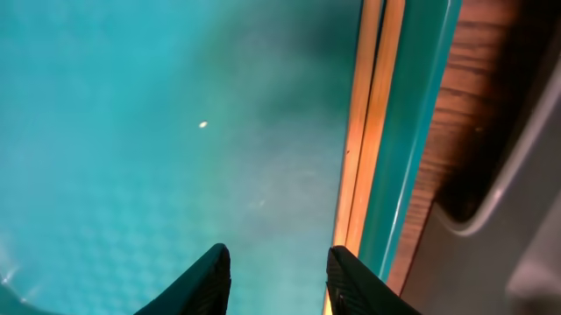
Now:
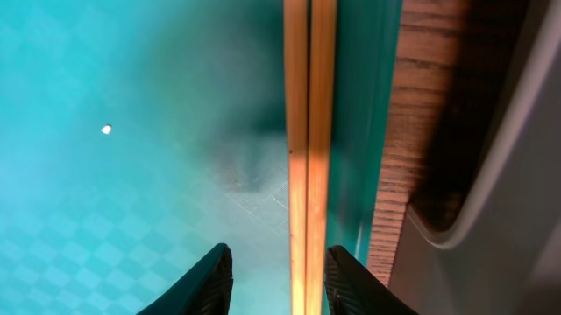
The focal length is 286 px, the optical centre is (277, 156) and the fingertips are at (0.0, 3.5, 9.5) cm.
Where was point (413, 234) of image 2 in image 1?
[435, 224]
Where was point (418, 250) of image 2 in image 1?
[439, 237]
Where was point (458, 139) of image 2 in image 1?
[478, 151]
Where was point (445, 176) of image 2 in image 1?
[465, 180]
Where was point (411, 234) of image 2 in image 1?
[434, 225]
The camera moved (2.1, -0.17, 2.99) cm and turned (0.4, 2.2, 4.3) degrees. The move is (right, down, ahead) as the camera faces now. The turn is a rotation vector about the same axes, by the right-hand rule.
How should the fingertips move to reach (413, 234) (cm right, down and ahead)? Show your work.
Match in image 1: (435, 224)
Lens distortion: small
With the camera's turn undone = (435, 224) rotated by (-0.4, -2.2, -4.3) degrees = (426, 213)
Disparity in y = 213 - 234 = -21 px
Pixels from centre = 213 - 156 = 57 px
Depth = (focal length * move down - pixels from centre * move ahead) / disparity = (286 * (-0.17) - 57 * 2.99) / (-21) = (-48.62 - 170.43) / (-21) = -219.05 / (-21) = 10.4 cm
Right of the camera = (x - centre x) * depth / focal length = (413 - 277) * 10.4 / 286 = 4.9 cm
Down from the camera = (y - centre y) * depth / focal length = (234 - 156) * 10.4 / 286 = 2.8 cm
From the fingertips = (right, down, depth) - fingertips = (4.9, 2.8, 10.4) - (0.0, 3.5, 9.5) = (4.9, -0.7, 0.9) cm
Between the fingers? maybe
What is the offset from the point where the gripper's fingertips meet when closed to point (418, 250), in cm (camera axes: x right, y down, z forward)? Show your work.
Match in image 1: (439, 237)
Lens distortion: small
With the camera's turn undone = (439, 237) rotated by (-0.4, -2.2, -4.3) degrees = (431, 226)
Disparity in y = 226 - 250 = -24 px
Pixels from centre = 226 - 156 = 70 px
Depth = (focal length * move down - pixels from centre * move ahead) / disparity = (286 * (-0.17) - 70 * 2.99) / (-24) = (-48.62 - 209.3) / (-24) = -257.92 / (-24) = 10.7 cm
Right of the camera = (x - centre x) * depth / focal length = (418 - 277) * 10.7 / 286 = 5.3 cm
Down from the camera = (y - centre y) * depth / focal length = (250 - 156) * 10.7 / 286 = 3.5 cm
From the fingertips = (right, down, depth) - fingertips = (5.3, 3.5, 10.7) - (0.0, 3.5, 9.5) = (5.3, 0.0, 1.2) cm
Between the fingers? no
